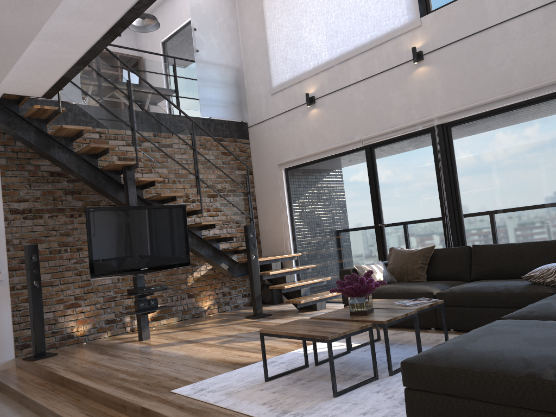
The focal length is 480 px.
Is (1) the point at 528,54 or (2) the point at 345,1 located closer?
(1) the point at 528,54

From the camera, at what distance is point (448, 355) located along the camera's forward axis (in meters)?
2.07

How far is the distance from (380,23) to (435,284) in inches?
131

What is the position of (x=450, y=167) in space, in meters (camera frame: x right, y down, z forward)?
(1.93, -0.54, 5.39)

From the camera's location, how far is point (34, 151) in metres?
5.67

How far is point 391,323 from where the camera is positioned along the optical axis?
3114 mm

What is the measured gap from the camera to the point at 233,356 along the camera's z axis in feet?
13.6

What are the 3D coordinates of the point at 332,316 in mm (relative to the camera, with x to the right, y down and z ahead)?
(388, 724, 3455)

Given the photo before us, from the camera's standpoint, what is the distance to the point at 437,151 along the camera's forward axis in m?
5.47

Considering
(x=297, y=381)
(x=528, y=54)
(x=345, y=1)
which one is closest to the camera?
(x=297, y=381)

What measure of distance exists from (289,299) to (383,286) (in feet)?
6.88

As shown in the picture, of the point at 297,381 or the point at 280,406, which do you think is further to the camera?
the point at 297,381

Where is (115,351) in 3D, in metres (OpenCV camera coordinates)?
(-1.69, 1.41, 5.01)

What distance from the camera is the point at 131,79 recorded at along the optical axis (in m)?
6.72

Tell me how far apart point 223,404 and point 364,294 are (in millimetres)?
1243

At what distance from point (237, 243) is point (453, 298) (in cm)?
403

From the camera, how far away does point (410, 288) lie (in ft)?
14.6

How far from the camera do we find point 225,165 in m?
6.30

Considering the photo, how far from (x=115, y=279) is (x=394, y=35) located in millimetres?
4584

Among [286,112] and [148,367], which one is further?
[286,112]

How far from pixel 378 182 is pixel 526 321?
375 centimetres

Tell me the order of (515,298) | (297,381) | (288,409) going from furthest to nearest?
(515,298)
(297,381)
(288,409)

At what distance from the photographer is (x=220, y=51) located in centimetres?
763
